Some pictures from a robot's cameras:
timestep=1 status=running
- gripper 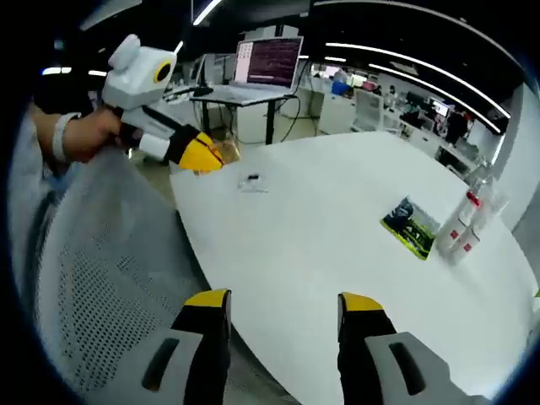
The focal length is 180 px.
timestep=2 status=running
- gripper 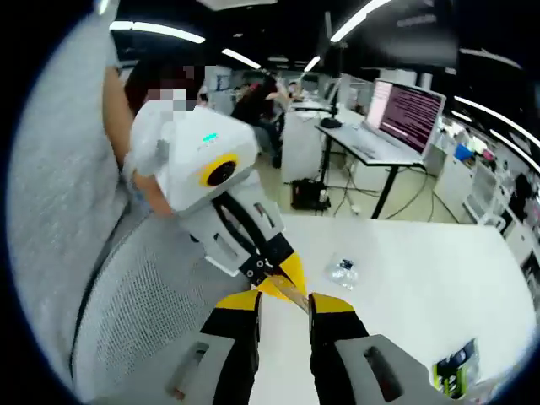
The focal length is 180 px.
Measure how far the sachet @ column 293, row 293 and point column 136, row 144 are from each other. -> Roughly 158 millimetres.
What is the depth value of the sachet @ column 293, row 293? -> Roughly 140 millimetres.
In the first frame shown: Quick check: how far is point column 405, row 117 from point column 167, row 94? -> Roughly 2779 millimetres.
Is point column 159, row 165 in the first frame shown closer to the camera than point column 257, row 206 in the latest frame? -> No.
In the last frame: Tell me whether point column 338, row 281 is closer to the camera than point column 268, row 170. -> Yes.
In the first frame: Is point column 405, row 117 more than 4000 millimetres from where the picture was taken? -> No.
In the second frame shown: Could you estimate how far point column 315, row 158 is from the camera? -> Roughly 1674 millimetres.
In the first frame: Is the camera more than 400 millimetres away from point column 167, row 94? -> Yes.
